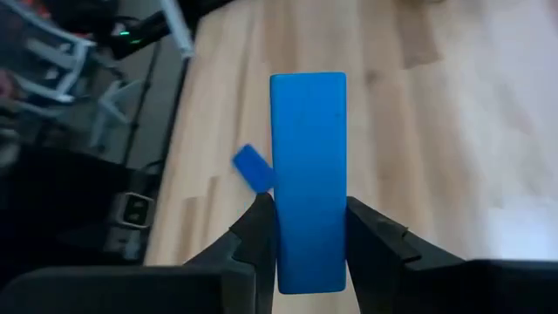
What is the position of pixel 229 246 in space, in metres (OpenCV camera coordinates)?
(-0.012, 0.020, 0.066)

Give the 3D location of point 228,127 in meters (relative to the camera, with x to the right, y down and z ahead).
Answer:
(-0.080, -0.046, 0.419)

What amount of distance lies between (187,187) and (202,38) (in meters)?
0.32

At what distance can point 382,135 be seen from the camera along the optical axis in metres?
0.30

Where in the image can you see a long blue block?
[307,166]

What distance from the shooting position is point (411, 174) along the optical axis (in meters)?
0.27

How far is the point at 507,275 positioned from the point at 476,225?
9.19 inches

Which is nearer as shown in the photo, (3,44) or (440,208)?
(440,208)

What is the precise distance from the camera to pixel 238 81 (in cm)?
45.2

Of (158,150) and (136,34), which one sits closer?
(158,150)

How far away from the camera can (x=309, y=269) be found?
98 mm

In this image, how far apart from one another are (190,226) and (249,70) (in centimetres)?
25.3

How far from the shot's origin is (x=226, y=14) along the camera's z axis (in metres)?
0.56

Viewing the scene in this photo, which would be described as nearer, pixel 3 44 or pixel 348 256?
pixel 348 256

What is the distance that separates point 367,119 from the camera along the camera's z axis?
314 mm

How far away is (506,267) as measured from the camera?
0.04m

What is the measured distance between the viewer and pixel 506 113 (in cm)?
24.9
